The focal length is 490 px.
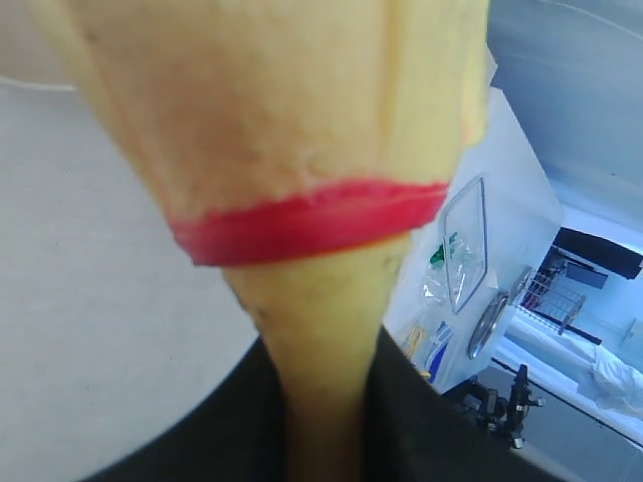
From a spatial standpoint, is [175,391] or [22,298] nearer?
[22,298]

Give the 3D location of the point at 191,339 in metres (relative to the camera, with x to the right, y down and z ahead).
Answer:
(-0.123, 0.116, 0.475)

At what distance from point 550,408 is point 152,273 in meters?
3.180

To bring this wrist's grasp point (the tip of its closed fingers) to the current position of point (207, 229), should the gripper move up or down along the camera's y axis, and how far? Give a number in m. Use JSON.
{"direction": "up", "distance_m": 0.030}

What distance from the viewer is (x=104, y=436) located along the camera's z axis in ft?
1.417

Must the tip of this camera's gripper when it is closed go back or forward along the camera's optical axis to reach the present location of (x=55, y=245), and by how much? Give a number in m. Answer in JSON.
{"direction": "forward", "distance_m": 0.204}

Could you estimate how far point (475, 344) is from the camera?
1.640 metres

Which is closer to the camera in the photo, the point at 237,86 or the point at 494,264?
the point at 237,86

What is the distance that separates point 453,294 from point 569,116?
0.480 meters

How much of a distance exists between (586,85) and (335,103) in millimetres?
1027

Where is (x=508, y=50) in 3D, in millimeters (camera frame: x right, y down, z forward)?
(356, -317, 941)

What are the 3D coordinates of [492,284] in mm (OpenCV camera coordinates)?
(379, 145, 1091)

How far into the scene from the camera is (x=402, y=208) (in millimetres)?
81

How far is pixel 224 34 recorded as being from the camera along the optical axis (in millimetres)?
68

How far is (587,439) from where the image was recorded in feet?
9.375

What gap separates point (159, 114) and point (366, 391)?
0.061 meters

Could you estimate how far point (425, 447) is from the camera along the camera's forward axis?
0.067m

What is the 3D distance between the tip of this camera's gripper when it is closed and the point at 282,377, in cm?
3.1

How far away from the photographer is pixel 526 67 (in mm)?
970

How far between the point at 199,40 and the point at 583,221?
2.138 m

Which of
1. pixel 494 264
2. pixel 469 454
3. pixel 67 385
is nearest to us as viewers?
pixel 469 454

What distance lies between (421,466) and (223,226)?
0.045m

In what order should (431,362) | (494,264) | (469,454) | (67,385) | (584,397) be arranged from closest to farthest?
(469,454) < (67,385) < (431,362) < (494,264) < (584,397)

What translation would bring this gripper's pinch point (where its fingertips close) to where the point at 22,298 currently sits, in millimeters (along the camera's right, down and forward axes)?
(-192, 20, 200)

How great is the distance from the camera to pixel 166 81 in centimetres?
7.4

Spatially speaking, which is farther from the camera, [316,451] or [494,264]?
[494,264]

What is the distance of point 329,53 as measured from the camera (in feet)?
0.227
